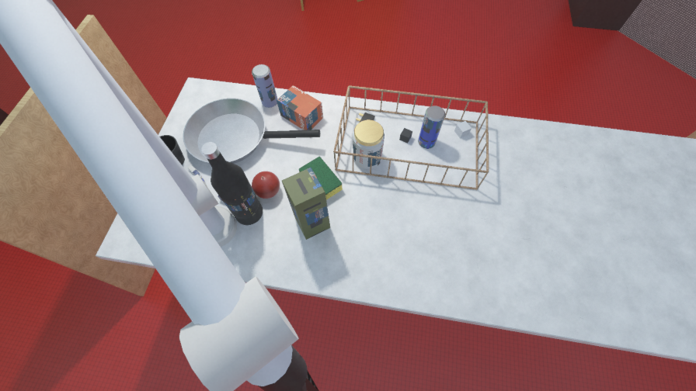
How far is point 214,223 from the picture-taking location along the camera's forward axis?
86.3 centimetres

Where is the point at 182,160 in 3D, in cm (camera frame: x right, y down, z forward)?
(-48.2, -10.1, 103.7)

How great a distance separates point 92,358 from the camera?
1.376 m

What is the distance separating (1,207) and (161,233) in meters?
0.858

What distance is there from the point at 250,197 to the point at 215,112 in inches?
15.95

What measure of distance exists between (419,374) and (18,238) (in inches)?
52.08

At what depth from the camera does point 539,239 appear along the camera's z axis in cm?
91.9

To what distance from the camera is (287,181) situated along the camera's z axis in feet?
2.551

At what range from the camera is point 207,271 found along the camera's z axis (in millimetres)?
347

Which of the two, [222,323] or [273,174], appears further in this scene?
[273,174]

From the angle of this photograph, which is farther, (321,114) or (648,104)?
(648,104)

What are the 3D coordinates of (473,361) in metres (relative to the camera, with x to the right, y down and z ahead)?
(0.477, 0.631, 1.352)

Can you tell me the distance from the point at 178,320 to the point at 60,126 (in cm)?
129.3

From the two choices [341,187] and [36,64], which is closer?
[36,64]

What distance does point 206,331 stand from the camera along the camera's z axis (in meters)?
0.337

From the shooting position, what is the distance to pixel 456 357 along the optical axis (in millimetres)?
1359

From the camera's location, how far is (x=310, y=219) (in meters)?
0.841

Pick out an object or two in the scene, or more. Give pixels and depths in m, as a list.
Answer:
- box (307,202): 0.766 m
- can (431,126): 0.962 m
- bottle (232,187): 0.782 m
- pan (231,129): 1.094 m
